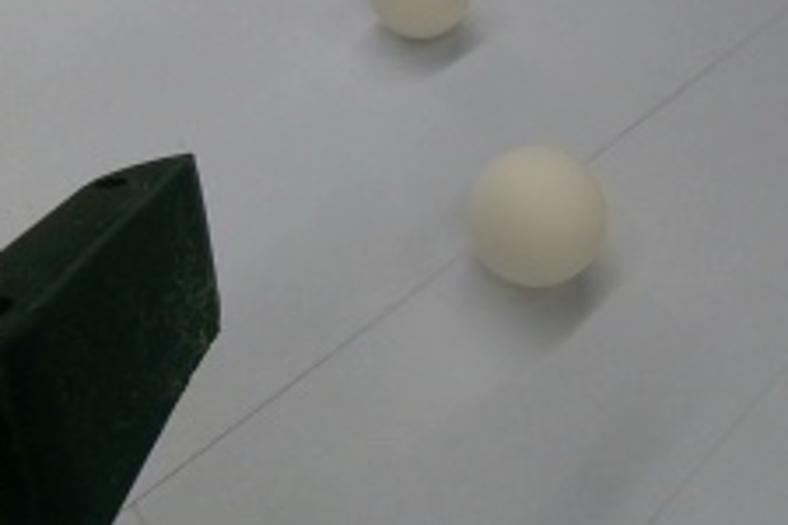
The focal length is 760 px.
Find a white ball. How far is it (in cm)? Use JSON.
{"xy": [537, 208], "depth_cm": 20.3}
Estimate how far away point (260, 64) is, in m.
0.29
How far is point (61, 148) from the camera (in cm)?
25.8
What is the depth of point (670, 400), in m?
0.21
